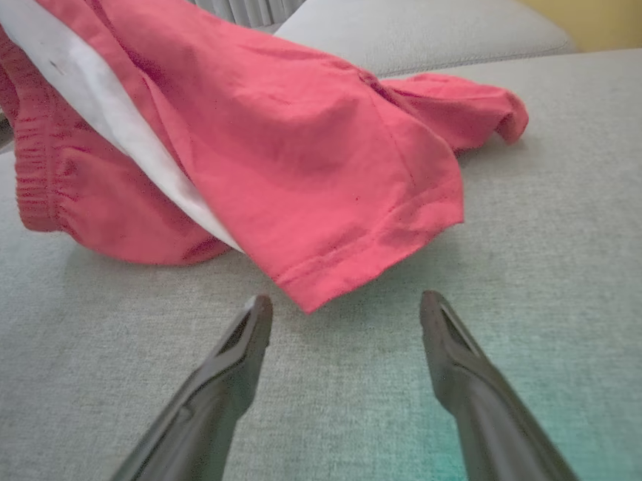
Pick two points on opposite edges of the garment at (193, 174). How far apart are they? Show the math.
True size ≈ 13.2 cm
Endpoints: (166, 263), (239, 26)
Apparent size = √((239 - 166)² + (263 - 26)²) = 248 px
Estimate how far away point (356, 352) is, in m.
0.143
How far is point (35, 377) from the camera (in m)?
0.162
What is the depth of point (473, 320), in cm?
14.3
